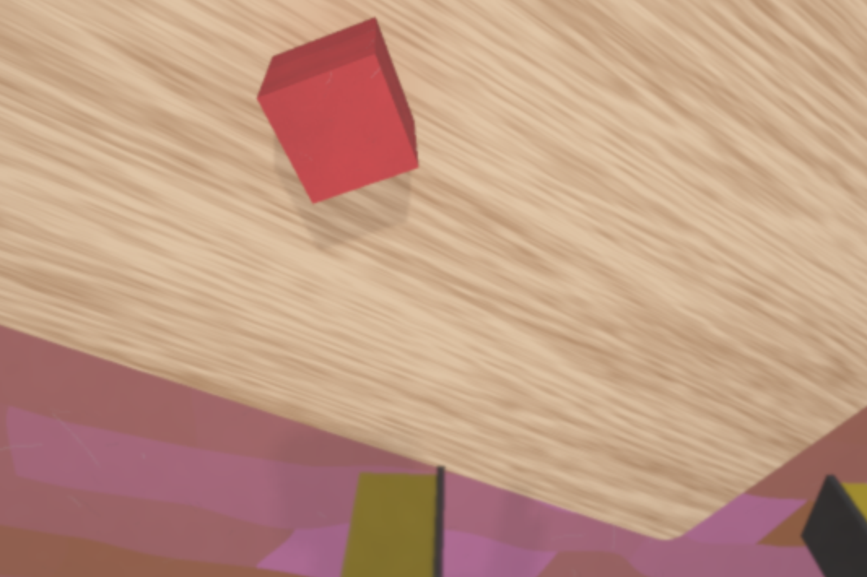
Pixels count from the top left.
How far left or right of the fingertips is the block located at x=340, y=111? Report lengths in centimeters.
Roughly 6.0 centimetres to the left for the block located at x=340, y=111.
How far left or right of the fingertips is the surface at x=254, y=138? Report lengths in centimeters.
Roughly 9.7 centimetres to the left for the surface at x=254, y=138.
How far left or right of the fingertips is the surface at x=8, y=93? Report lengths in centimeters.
Roughly 17.2 centimetres to the left for the surface at x=8, y=93.
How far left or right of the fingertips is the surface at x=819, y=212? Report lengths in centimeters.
Roughly 12.2 centimetres to the right for the surface at x=819, y=212.
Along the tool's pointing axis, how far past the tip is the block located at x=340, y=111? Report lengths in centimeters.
12.2 centimetres forward.
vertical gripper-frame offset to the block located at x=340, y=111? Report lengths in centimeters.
Roughly 3.0 centimetres up.
